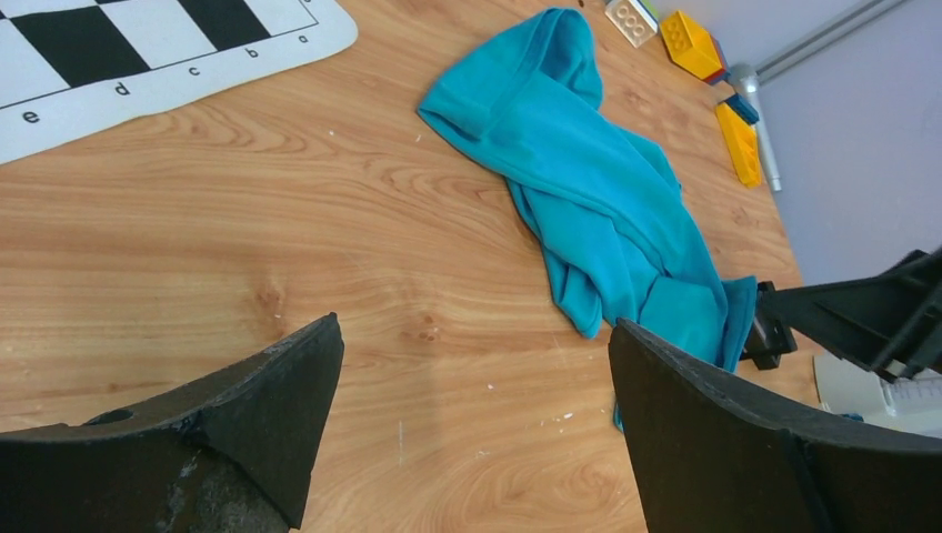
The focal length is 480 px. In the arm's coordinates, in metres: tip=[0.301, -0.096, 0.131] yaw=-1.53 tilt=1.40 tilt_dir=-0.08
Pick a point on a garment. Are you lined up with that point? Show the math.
Garment: pixel (511, 104)
Going straight down, the gripper lands at: (331, 395)
Gap right in the picture ≈ 0.100 m
Gap up in the picture ≈ 0.234 m
Picture right, in the arm's axes = (cos(yaw), sin(yaw)) = (cos(-1.53), sin(-1.53)) = (0.041, -0.999)
Picture up, in the arm's axes = (-sin(yaw), cos(yaw)) = (0.999, 0.041)
Move = gap right × picture right + gap up × picture up = 0.100 × (0.041, -0.999) + 0.234 × (0.999, 0.041) = (0.238, -0.090) m
Goal = tip + move = (0.301, -0.096) + (0.238, -0.090) = (0.539, -0.186) m
Length of the move = √(0.238² + (-0.090)²) = 0.254 m
Lined up (within 0.02 m)? 0.254 ≥ 0.02, so no
